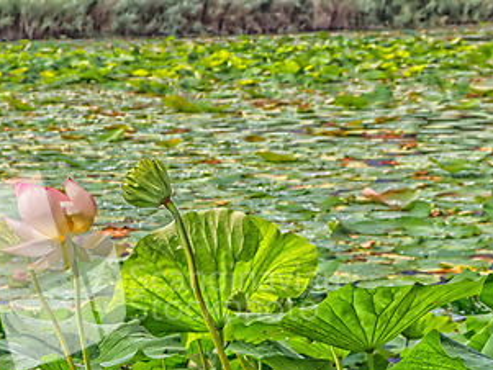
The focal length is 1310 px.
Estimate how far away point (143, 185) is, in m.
1.88
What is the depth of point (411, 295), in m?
2.52
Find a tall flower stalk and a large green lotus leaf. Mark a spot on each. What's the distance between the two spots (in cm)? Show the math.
Tall flower stalk: pixel (69, 248), depth ≈ 208.4 cm
Large green lotus leaf: pixel (218, 266), depth ≈ 267.7 cm
Gap in the image plane ≈ 27.9 cm
Depth gap = 267.7 - 208.4 = 59.3 cm
Straight-line distance = √(gap in the image plane² + depth gap²) = √(27.9² + 59.3²) = 65.5 cm
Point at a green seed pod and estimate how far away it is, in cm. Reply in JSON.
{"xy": [148, 184], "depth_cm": 188.1}
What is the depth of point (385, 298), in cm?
252.5
